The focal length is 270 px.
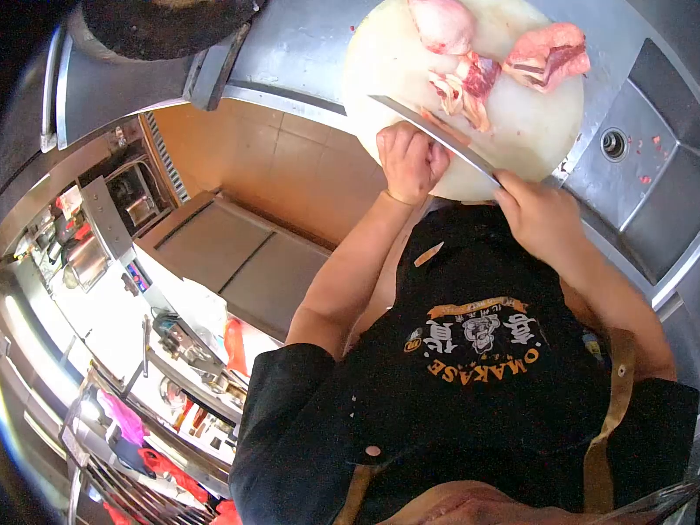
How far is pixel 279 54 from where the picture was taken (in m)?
0.42

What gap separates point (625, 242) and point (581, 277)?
0.67 m

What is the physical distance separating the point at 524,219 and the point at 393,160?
0.636 feet

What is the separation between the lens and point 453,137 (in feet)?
1.09

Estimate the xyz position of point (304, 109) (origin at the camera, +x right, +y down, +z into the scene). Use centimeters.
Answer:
(-10.0, -29.8, 46.3)

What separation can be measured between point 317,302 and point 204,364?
9.745ft

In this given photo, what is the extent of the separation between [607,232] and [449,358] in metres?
0.76

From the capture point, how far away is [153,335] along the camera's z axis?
2121mm

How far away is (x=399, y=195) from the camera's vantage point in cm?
38.5

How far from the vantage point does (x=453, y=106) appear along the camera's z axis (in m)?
0.33

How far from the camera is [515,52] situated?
218 millimetres

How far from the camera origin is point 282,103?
0.47 m

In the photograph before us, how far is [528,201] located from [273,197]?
1.39 m

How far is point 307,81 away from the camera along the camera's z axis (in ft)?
1.43

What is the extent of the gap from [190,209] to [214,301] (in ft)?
2.09

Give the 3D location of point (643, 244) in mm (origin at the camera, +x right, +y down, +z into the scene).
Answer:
(958, -78, 481)

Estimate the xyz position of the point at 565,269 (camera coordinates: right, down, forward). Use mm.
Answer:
(237, 5, 229)

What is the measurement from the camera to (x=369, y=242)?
390 mm
